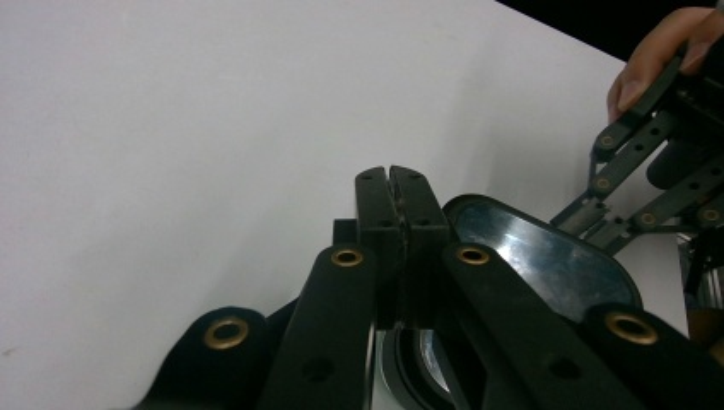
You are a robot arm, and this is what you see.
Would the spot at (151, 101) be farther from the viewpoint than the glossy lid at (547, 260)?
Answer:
Yes.
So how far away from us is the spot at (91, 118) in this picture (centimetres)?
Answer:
21cm.
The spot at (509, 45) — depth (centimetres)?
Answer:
I'd say 37cm.
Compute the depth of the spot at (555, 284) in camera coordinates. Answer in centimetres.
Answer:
Its depth is about 11cm.
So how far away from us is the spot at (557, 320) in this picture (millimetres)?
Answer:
About 58mm.
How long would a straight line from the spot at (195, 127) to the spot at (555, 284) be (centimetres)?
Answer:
Approximately 21cm.
